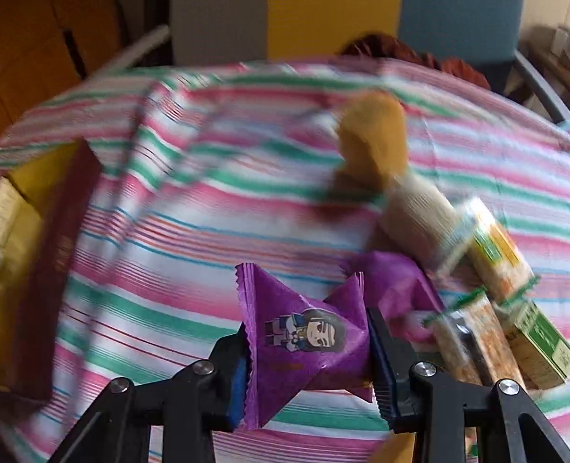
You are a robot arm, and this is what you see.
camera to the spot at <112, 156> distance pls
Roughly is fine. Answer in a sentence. The camera is 32cm from the spot at <112, 156>.
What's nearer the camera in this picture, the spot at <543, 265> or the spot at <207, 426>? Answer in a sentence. The spot at <207, 426> is nearer.
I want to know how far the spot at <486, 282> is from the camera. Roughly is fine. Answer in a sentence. The depth is 19cm.
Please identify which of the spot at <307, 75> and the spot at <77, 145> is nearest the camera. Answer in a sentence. The closer one is the spot at <77, 145>.
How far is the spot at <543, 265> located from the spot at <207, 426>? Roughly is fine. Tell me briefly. 30cm
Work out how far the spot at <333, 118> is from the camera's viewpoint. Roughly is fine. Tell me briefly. Roughly 29cm from the viewpoint.
